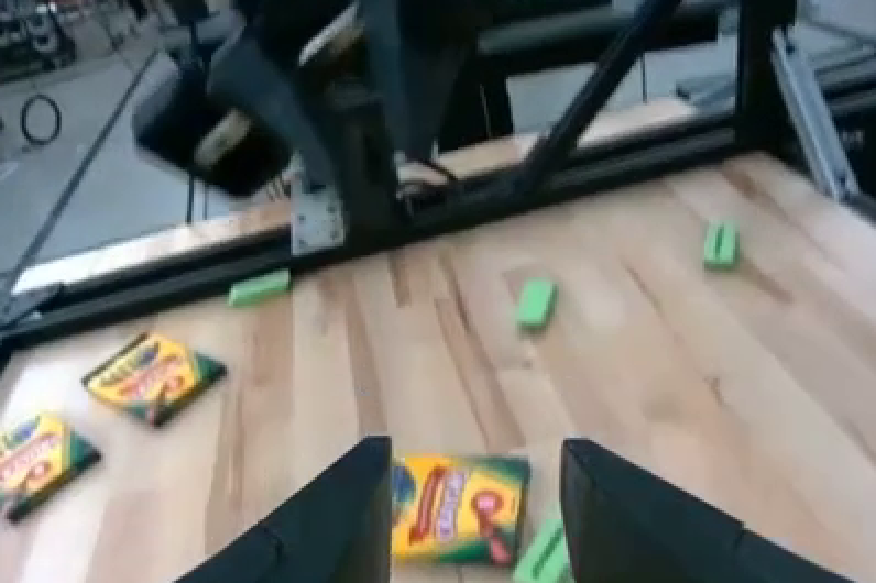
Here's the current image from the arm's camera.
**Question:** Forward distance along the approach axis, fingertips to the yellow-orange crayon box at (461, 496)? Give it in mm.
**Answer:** about 248 millimeters

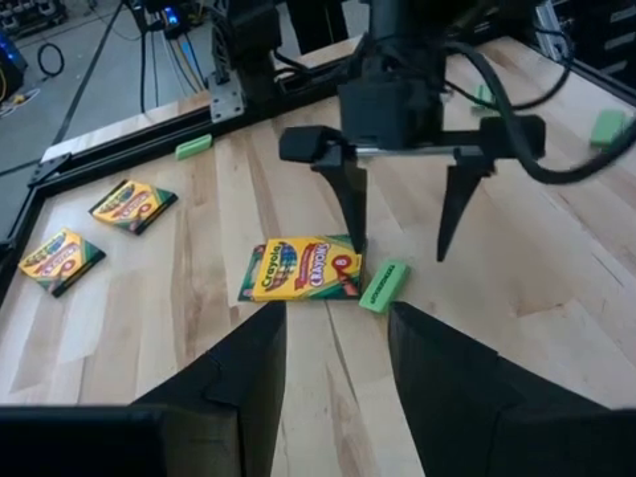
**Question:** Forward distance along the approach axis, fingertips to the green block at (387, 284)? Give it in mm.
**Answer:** about 224 millimeters

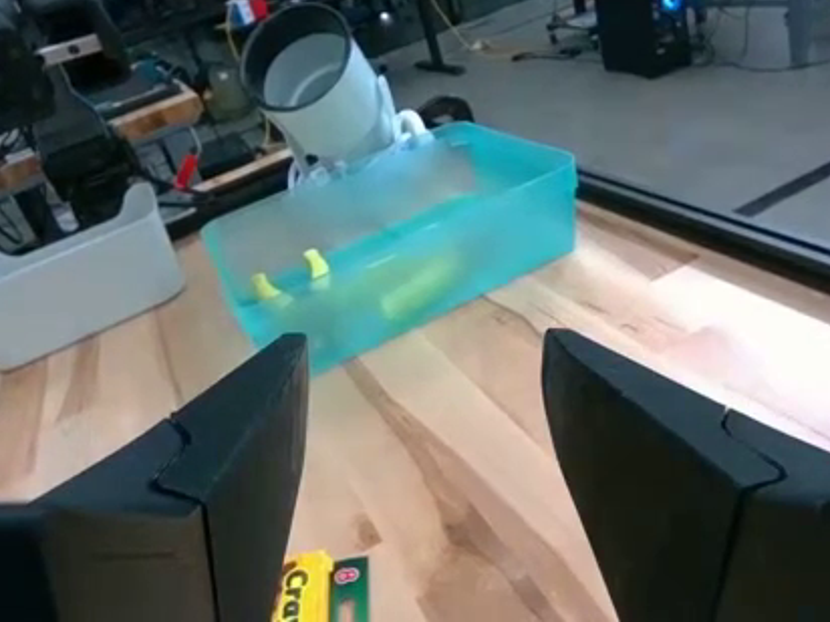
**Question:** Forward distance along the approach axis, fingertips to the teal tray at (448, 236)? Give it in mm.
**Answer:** about 305 millimeters

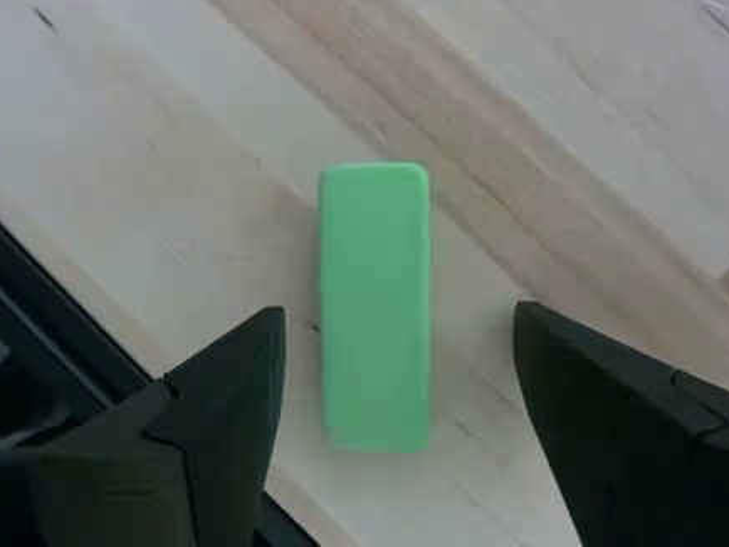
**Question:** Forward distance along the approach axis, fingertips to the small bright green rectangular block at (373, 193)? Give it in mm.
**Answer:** about 6 millimeters

